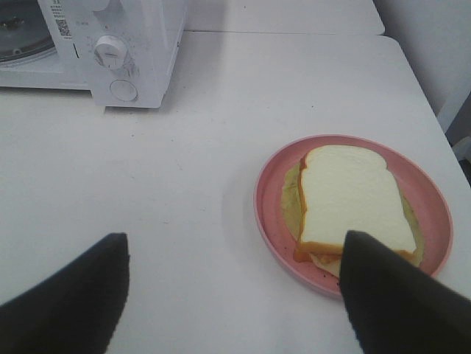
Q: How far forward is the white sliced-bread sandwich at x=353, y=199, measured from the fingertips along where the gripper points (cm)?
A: 23.4
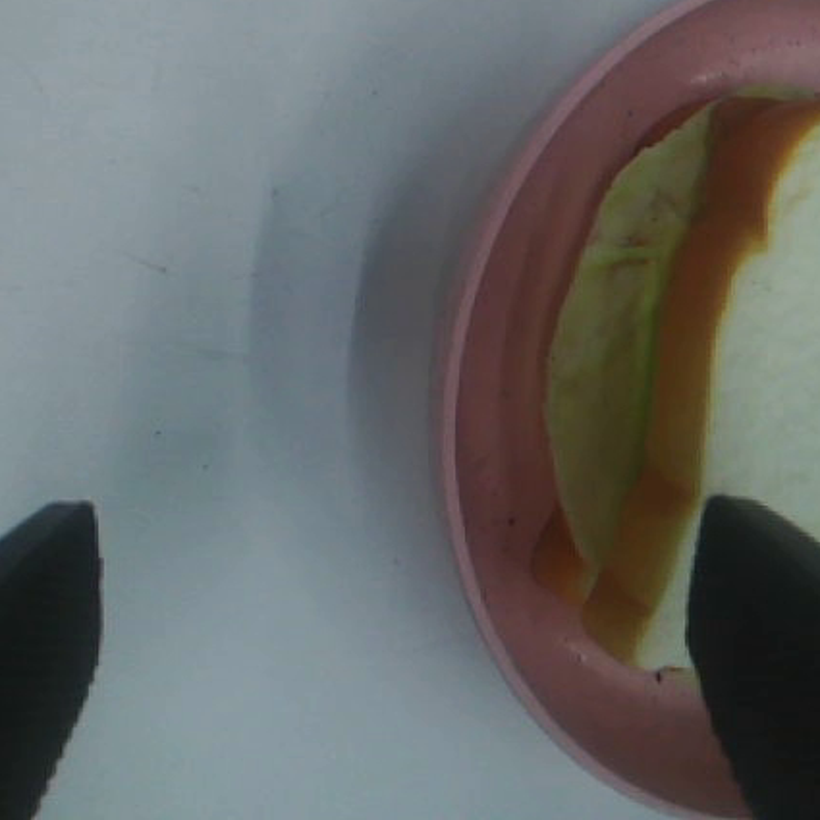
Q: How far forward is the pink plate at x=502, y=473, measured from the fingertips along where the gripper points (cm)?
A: 10.2
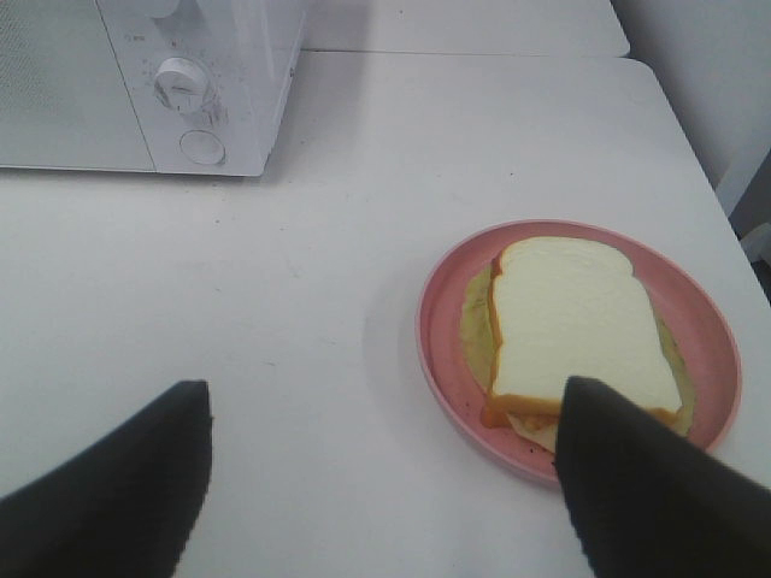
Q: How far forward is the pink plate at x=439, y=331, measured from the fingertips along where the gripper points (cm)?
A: 27.3
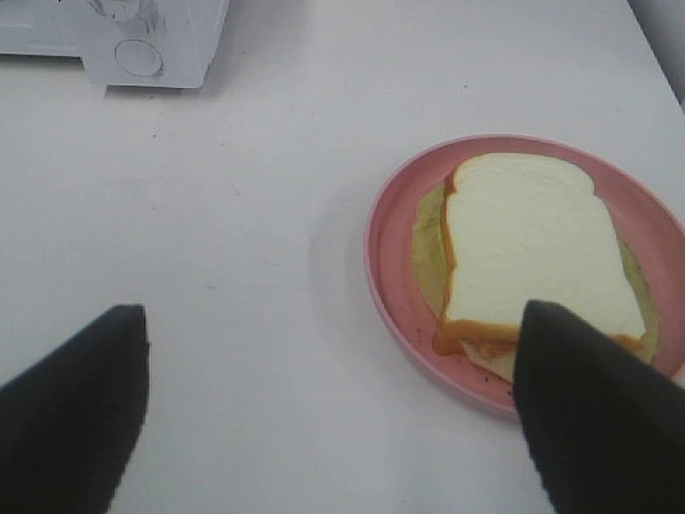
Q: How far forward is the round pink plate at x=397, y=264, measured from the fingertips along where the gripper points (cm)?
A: 26.9
